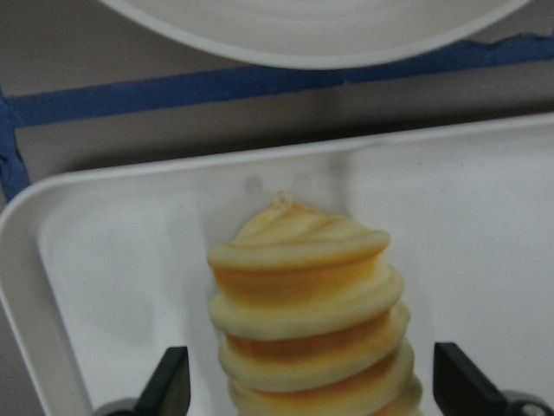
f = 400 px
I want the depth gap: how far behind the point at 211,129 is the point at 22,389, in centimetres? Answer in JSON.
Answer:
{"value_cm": 3}
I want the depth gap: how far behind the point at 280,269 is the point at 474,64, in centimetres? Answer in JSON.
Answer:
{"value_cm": 2}
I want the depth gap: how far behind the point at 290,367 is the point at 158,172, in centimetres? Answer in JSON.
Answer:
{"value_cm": 2}
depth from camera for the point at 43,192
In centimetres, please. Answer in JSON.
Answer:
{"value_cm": 13}
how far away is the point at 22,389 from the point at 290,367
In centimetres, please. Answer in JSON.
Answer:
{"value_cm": 12}
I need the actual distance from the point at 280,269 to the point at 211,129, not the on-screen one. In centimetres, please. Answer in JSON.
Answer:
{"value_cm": 6}
